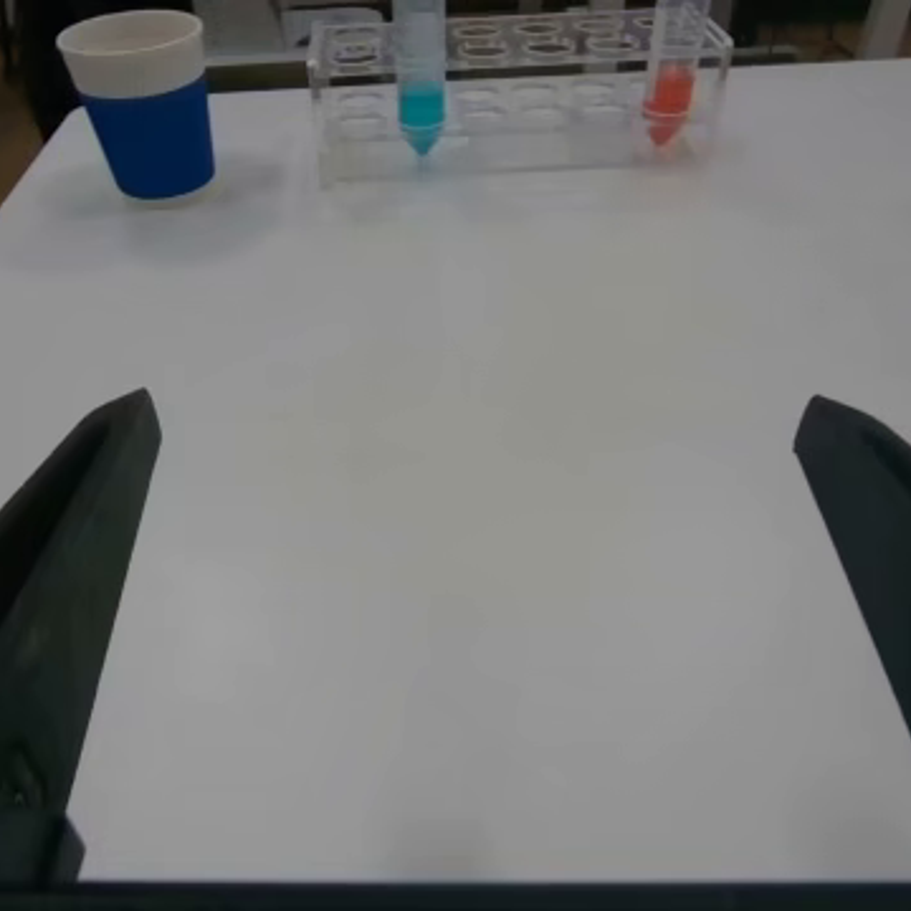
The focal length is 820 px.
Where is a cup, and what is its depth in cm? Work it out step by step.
Position in the image: (155, 102)
Edges: (86, 112), (207, 101)
Size in the image = √((207 - 86)² + (112 - 101)²) = 121 px
True size ≈ 6.5 cm
Depth = focal length × true size / size in the image = 820 × 6.5 / 121 = 44.0 cm
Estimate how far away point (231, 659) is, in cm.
26.2
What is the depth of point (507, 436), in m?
0.33
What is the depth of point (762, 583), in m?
0.28
